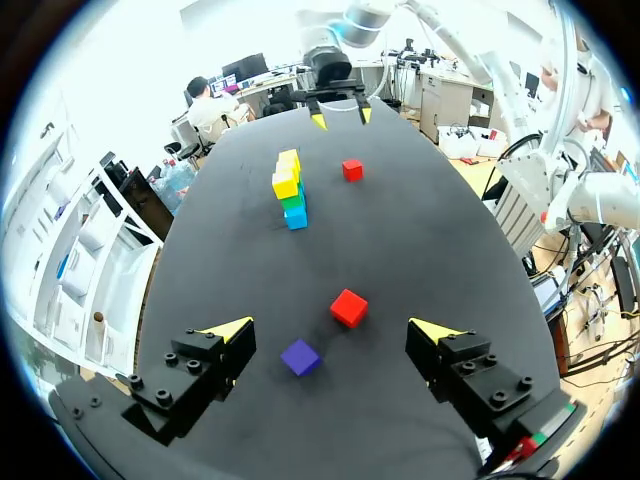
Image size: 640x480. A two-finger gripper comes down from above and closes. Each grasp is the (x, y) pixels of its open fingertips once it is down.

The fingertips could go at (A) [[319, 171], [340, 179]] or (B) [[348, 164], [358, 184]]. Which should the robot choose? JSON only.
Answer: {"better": "B", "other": "misses"}

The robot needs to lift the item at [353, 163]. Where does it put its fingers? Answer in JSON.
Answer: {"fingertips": [[340, 177], [364, 169]]}

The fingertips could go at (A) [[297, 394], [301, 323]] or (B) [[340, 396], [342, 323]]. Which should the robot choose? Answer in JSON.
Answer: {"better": "A", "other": "misses"}

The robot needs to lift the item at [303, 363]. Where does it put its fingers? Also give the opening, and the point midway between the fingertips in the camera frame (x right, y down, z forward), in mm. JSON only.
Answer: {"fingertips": [[288, 373], [321, 343]], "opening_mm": 53, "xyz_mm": [-28, 130, 214]}

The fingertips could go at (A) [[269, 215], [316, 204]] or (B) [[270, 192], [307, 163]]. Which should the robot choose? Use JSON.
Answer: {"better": "B", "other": "misses"}

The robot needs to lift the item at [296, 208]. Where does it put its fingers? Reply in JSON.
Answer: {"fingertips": [[270, 186], [311, 176]]}

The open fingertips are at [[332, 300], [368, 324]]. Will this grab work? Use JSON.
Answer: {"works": true}

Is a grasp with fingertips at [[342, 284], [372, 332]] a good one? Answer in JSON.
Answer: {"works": true}

